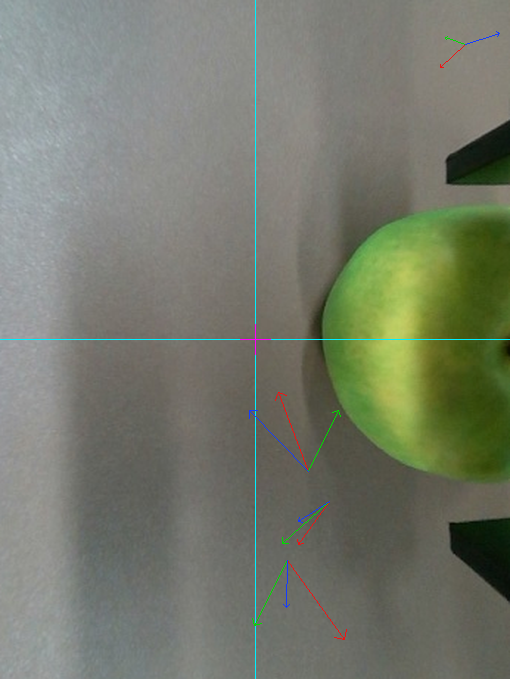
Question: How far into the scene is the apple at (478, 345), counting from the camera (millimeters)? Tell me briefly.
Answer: From the viewpoint of this photo, the apple at (478, 345) is 136 mm away.

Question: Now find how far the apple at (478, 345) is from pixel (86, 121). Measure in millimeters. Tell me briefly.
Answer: The distance from pixel (86, 121) to the apple at (478, 345) is 127 mm.

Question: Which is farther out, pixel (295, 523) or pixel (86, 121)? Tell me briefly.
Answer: Seen from the camera, of pixel (295, 523) and pixel (86, 121) the further one is pixel (295, 523).

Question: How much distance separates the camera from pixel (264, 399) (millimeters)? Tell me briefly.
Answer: Measured from the camera, pixel (264, 399) is 190 mm away.

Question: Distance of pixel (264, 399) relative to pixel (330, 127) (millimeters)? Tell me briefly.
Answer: Taking depth into account, pixel (330, 127) and pixel (264, 399) are 95 mm apart.

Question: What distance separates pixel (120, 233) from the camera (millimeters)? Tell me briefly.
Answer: Looking through the camera, pixel (120, 233) is about 172 mm away.

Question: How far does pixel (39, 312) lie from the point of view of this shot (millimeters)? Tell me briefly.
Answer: The depth of pixel (39, 312) is 166 mm.

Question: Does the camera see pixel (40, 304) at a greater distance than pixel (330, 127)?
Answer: no

